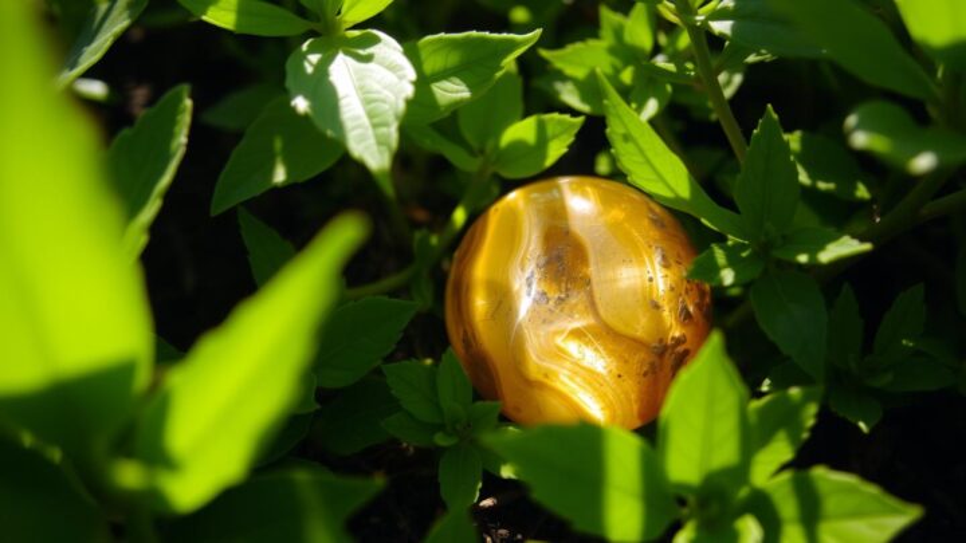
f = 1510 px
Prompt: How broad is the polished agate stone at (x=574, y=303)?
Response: Somewhere near 47 millimetres.

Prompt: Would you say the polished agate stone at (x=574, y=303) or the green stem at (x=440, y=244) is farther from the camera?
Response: I'd go with the green stem.

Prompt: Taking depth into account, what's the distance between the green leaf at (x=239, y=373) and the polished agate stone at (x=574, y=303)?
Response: I get 87 millimetres.

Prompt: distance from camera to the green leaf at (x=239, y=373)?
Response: About 191 millimetres from the camera.

